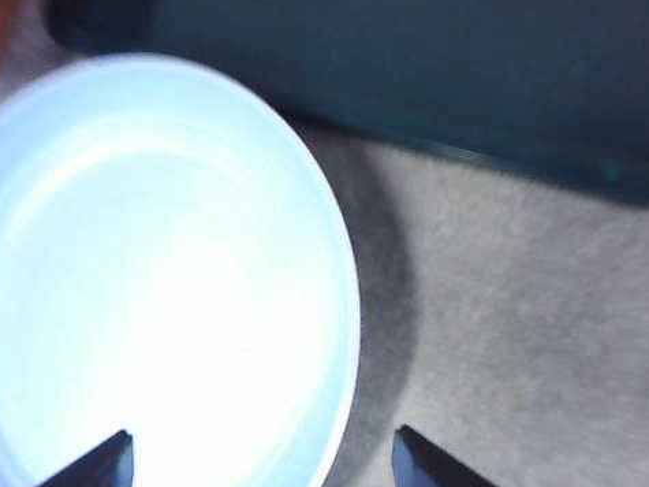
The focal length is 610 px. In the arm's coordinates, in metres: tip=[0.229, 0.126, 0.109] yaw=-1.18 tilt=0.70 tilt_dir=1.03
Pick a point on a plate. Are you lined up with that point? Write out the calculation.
Plate: pixel (129, 260)
Going straight down, the gripper lands at: (380, 433)
Error right in the image ~ -0.099 m
Error up in the image ~ 0.065 m
Image right, in the arm's axes = (cos(yaw), sin(yaw)) = (cos(-1.18), sin(-1.18)) = (0.381, -0.925)
Image up, in the arm's axes = (-sin(yaw), cos(yaw)) = (0.925, 0.381)
Move = error right * image right + error up * image up = -0.099 * (0.381, -0.925) + 0.065 * (0.925, 0.381) = (0.022, 0.116) m
Goal = tip + move = (0.229, 0.126) + (0.022, 0.116) = (0.251, 0.242) m
Distance to move = sqrt(0.022**2 + 0.116**2) = 0.118 m
Lined up (within 0.02 m)? 0.118 >= 0.02, so no
